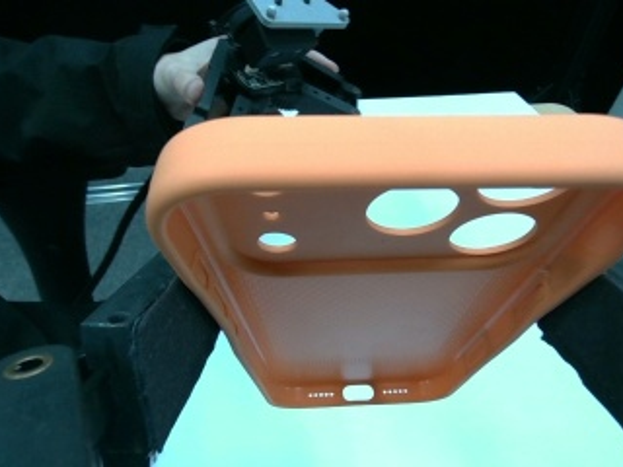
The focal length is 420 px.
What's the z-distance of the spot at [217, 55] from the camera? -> I'd estimate 27.8 centimetres.
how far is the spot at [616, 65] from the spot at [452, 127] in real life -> Estimated: 168.4 centimetres.
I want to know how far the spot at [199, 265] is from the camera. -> Roughly 7.1 centimetres from the viewpoint.
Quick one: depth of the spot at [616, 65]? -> That's 130.9 centimetres.
